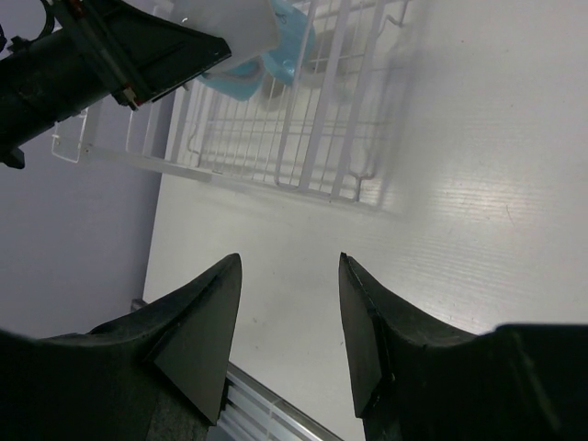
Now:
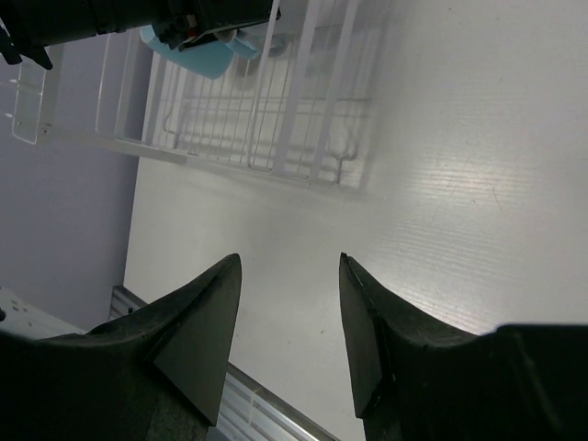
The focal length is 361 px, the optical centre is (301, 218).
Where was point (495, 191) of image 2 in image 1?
[508, 208]
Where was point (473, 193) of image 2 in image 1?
[487, 210]
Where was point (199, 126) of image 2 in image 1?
[223, 146]
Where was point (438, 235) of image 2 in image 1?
[454, 250]
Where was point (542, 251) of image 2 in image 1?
[554, 265]
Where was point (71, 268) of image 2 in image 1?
[94, 280]
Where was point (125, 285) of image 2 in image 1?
[144, 298]
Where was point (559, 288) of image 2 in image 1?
[571, 300]
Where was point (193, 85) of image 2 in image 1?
[218, 108]
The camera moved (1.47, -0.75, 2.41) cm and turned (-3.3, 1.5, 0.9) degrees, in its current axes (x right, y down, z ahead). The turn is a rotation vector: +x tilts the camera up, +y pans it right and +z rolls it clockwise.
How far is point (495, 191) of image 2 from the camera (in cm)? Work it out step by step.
In image 1: (508, 208)
Lens distortion: small
Corrected for the turn = (508, 208) rotated by (3.3, -1.5, -0.9) degrees = (496, 184)
Disparity in y = 184 - 191 = -7 px, too small to triangulate
Depth by eye ~ 31.2 cm
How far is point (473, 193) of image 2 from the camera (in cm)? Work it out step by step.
In image 1: (487, 210)
Lens distortion: small
Corrected for the turn = (487, 210) rotated by (3.3, -1.5, -0.9) degrees = (475, 187)
Disparity in y = 187 - 193 = -6 px, too small to triangulate
Depth by eye ~ 32.5 cm
